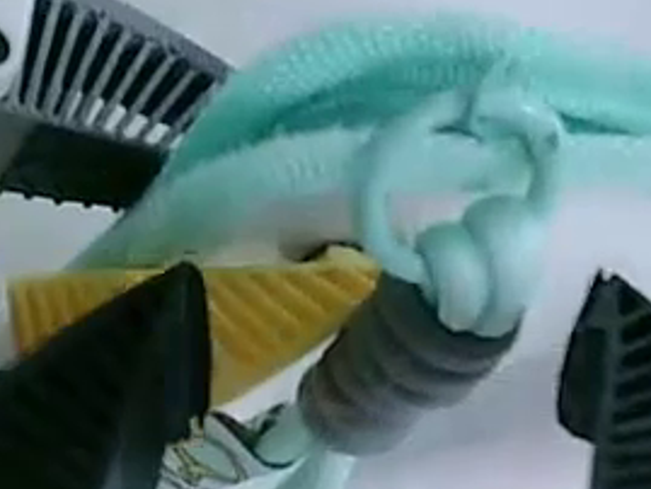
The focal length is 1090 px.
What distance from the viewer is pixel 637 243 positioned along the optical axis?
0.39 m

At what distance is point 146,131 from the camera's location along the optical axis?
161 millimetres

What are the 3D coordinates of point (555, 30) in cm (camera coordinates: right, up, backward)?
(8.8, 8.2, -41.3)

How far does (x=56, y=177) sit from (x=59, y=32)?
0.03 m

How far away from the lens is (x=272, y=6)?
37.3 centimetres

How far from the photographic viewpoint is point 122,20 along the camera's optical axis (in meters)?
0.15

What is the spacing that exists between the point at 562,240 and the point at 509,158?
0.26 metres

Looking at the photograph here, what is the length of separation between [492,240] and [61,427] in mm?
51

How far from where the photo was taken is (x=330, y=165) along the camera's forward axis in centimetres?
13.0

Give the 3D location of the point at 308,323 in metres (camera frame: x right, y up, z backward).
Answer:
(-0.002, -0.010, -0.145)

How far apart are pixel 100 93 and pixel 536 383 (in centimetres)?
23.2

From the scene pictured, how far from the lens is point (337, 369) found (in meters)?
0.14

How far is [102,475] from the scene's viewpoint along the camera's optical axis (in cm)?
9.9

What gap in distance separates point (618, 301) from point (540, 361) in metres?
0.23

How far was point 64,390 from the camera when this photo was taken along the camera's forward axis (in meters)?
0.11

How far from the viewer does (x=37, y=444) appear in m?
0.10

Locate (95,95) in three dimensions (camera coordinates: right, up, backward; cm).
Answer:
(-3.3, 2.1, -15.6)
